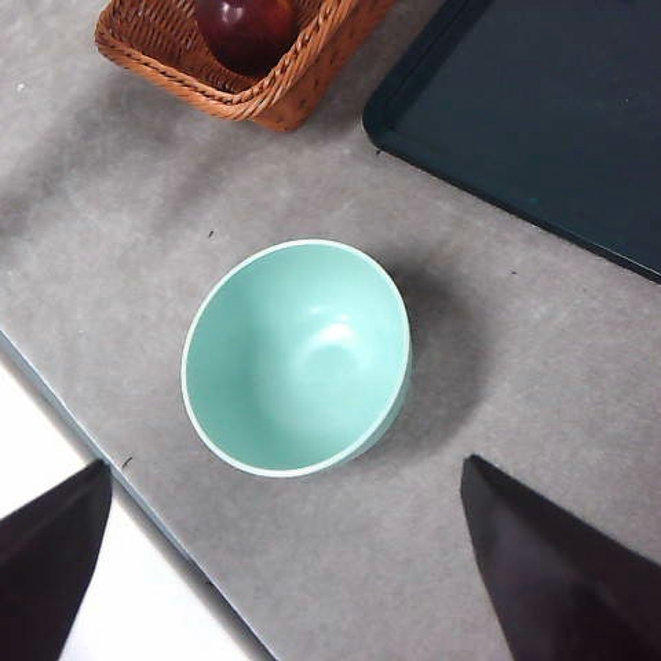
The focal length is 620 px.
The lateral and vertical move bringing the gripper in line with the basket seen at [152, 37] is one hundred one millimetres to the left and one hundred six millimetres up.
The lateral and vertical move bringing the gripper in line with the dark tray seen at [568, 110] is one hundred fifty-two millimetres to the right and sixty millimetres up.
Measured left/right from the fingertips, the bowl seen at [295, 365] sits five millimetres to the right.
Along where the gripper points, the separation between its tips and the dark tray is two hundred fifty-four millimetres.
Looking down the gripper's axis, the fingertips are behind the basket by four hundred ten millimetres.
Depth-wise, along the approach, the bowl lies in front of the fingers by two hundred sixteen millimetres.
